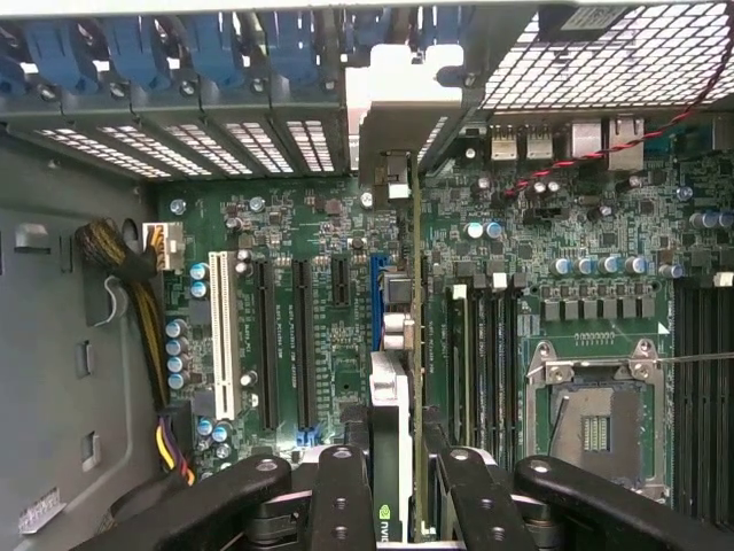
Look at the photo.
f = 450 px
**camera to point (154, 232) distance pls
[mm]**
About 212 mm.

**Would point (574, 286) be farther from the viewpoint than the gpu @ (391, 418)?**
Yes.

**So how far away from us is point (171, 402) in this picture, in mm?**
Approximately 238 mm.

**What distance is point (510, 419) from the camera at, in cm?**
Around 24.1 cm.

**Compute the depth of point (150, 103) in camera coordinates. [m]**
Depth: 0.129 m.

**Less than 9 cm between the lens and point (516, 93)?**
No.

